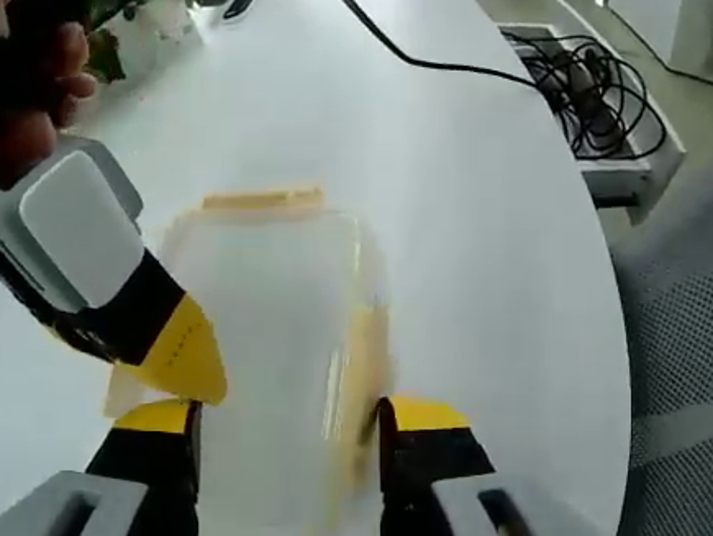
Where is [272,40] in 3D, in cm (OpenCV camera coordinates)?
(-10.2, -29.9, 37.6)

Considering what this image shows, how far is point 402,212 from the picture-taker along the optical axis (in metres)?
0.226

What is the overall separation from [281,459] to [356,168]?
203 millimetres

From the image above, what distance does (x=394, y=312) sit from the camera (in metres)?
0.199

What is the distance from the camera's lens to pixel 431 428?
0.089 m

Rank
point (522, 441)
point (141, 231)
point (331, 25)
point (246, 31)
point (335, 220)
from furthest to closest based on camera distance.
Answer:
point (246, 31) > point (331, 25) > point (141, 231) > point (335, 220) > point (522, 441)

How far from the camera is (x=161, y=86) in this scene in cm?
39.9

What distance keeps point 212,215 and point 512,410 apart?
0.823ft

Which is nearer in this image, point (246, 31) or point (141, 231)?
point (141, 231)

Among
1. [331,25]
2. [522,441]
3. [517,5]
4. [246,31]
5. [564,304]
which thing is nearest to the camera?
[522,441]

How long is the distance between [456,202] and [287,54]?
283mm

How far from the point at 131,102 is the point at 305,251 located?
0.428 meters

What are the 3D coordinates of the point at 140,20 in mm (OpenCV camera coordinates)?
(-327, -386, 359)

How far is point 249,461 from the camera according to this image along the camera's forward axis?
0.565 feet

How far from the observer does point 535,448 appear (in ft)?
0.492

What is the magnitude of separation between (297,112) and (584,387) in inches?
12.24

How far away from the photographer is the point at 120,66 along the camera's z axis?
39.2 cm

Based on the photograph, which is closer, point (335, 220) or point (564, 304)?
point (564, 304)

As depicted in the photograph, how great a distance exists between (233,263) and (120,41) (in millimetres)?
463

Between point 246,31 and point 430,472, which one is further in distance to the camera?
point 246,31

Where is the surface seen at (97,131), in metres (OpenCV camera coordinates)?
(-0.395, -0.206, 0.395)

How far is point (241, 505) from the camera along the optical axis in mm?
160

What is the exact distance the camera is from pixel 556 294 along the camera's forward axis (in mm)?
182
